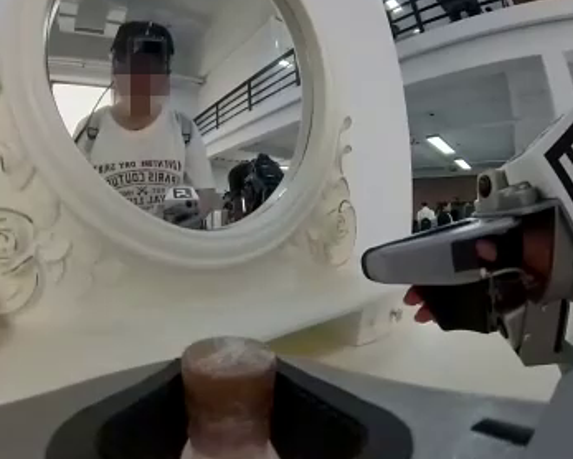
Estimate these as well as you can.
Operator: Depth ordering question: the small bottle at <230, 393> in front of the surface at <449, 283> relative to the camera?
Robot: yep
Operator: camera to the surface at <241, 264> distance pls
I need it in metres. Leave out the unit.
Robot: 0.360
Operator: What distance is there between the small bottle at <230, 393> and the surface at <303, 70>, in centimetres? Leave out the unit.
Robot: 55.9
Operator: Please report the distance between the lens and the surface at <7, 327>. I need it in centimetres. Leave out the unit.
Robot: 14.4
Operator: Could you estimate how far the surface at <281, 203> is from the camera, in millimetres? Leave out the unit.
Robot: 411
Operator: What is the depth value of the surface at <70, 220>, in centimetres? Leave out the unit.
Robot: 19.7
